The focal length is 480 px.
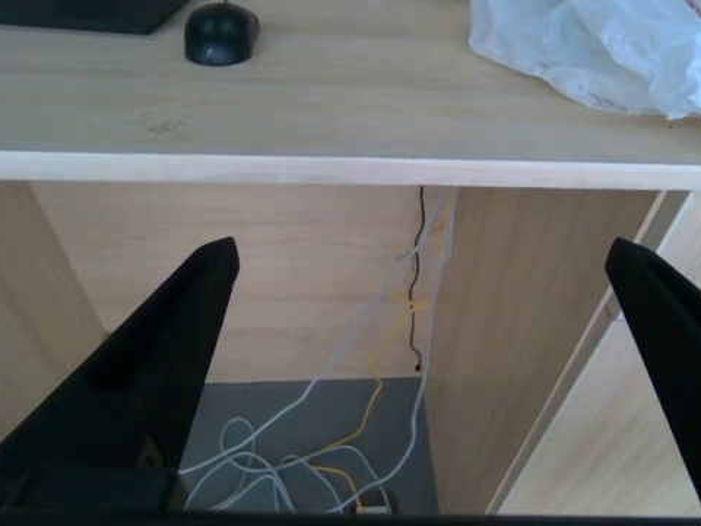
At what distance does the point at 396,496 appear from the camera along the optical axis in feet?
3.452

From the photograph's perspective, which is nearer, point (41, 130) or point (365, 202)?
point (41, 130)

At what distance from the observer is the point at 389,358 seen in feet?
3.929

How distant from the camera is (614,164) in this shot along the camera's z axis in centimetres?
28.1

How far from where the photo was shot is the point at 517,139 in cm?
30.2

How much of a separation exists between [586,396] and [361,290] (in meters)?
0.605

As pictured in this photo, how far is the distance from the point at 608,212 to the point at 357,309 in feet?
2.352

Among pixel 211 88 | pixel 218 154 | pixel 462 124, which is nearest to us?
pixel 218 154

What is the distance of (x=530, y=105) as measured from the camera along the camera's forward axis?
1.127 feet

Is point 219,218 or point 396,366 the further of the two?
point 396,366

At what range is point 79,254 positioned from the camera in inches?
36.94

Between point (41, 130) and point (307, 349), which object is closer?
point (41, 130)

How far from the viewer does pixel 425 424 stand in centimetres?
115.2

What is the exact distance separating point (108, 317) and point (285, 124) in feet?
2.969

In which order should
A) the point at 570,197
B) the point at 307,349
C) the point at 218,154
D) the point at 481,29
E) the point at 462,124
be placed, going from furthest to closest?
1. the point at 307,349
2. the point at 570,197
3. the point at 481,29
4. the point at 462,124
5. the point at 218,154

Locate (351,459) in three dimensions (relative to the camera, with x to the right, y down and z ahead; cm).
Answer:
(0.3, 44.9, 110.5)

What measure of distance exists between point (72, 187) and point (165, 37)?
514 mm

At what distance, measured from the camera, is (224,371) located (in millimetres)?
1209

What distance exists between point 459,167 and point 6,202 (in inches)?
30.27

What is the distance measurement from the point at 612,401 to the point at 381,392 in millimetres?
784

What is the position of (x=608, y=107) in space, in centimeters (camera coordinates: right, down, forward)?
(18.6, -11.2, 33.7)

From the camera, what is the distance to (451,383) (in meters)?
0.912

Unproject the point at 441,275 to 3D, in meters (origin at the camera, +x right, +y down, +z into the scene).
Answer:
(0.186, 0.026, 0.976)
